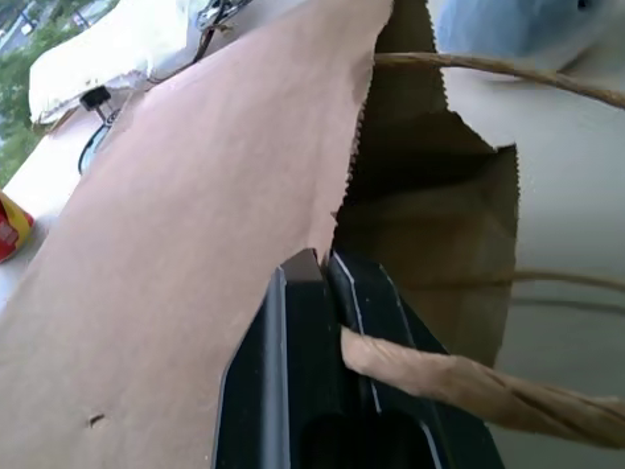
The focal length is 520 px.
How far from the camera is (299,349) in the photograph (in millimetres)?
65

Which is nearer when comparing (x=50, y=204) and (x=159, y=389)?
(x=159, y=389)

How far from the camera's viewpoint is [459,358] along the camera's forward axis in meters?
0.06

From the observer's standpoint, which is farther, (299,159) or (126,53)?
(126,53)

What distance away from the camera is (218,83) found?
0.660 feet

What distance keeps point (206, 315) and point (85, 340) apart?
0.06 m

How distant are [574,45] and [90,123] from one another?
51.7 centimetres

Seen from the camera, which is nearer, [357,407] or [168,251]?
[357,407]

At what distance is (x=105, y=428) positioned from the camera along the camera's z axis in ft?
0.42

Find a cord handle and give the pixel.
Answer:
(480, 390)

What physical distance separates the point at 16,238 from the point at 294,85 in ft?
1.42

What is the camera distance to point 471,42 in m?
0.26

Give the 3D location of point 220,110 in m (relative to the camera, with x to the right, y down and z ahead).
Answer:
(-0.033, -0.044, 0.186)

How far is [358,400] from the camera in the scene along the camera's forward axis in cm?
6.4

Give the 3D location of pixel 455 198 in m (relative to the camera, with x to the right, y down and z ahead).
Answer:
(0.054, -0.014, 0.204)

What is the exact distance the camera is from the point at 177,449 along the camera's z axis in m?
0.11

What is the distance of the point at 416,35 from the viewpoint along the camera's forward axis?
14.6 centimetres

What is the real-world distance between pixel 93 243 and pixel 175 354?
8.7cm
